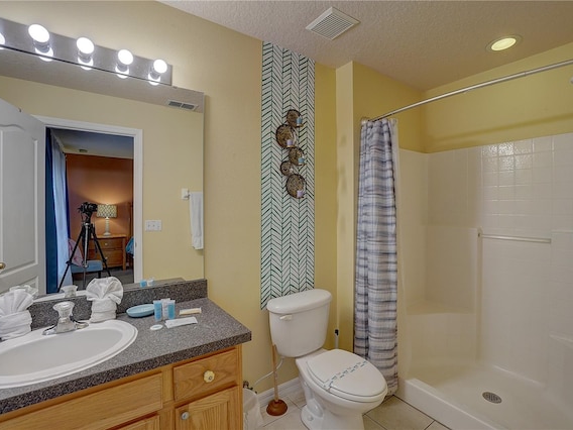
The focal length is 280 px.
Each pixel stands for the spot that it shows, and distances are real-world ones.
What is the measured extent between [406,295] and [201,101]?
2.24 meters

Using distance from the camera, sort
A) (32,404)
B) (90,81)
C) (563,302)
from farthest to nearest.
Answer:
(563,302) > (90,81) > (32,404)

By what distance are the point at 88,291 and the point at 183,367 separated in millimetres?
632

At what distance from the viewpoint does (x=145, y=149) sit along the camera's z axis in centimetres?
151

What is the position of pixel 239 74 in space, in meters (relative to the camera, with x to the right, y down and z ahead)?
(-0.29, -0.90, 1.83)

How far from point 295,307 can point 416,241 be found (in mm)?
1493

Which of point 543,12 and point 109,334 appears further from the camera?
point 543,12

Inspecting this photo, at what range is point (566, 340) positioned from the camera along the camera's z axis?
5.97 feet

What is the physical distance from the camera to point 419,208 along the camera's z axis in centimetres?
266

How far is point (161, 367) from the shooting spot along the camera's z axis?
102cm

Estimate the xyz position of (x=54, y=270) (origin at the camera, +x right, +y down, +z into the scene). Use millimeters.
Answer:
(-1044, 249, 1338)

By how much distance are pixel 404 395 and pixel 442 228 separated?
4.68 feet

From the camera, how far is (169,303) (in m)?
1.37

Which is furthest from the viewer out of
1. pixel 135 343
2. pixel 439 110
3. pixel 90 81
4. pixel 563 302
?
pixel 439 110

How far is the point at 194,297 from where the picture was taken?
5.36 ft

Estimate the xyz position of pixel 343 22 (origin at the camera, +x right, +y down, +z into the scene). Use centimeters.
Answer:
(34, -114, 167)

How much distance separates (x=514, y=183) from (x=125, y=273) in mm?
2694

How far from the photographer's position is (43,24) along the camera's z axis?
1.33m

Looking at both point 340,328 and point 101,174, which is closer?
point 101,174

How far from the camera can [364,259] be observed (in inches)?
80.3

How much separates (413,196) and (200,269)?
6.56 feet

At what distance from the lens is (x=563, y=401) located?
177 cm

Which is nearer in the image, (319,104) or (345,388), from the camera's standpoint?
(345,388)
